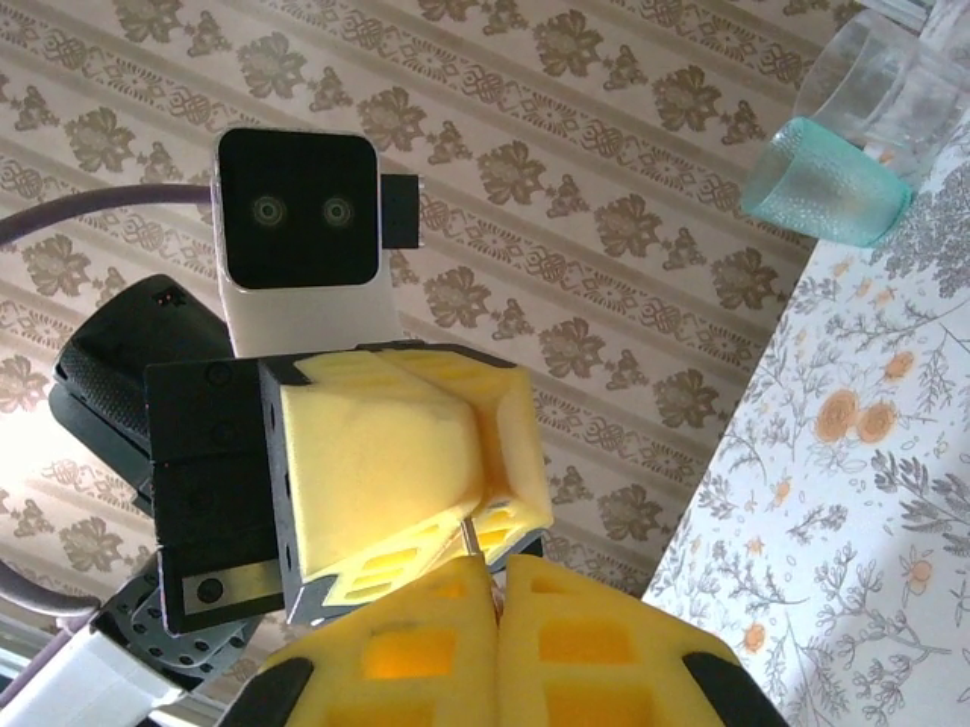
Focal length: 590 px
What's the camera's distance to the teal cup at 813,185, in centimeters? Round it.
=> 42
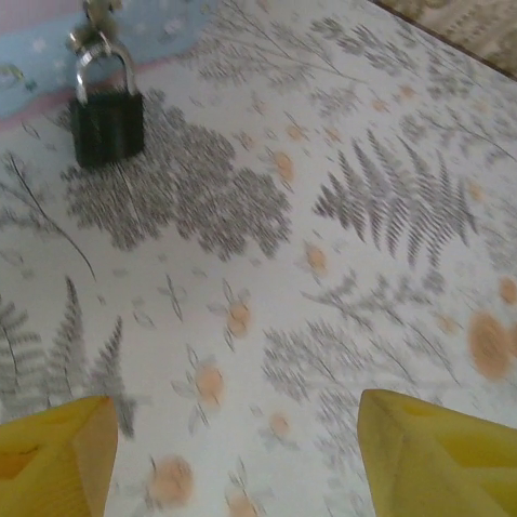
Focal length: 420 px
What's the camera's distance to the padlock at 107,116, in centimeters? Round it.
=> 18
